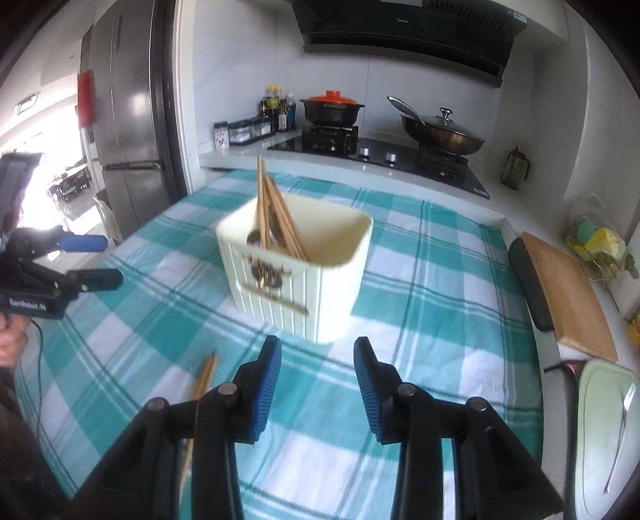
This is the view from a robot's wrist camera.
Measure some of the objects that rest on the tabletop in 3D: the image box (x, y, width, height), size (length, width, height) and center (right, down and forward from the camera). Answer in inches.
1. cream plastic basket: [216, 194, 157, 149], [6.8, 5.4, 4.8], [-1.2, 0.2, 12.4] in

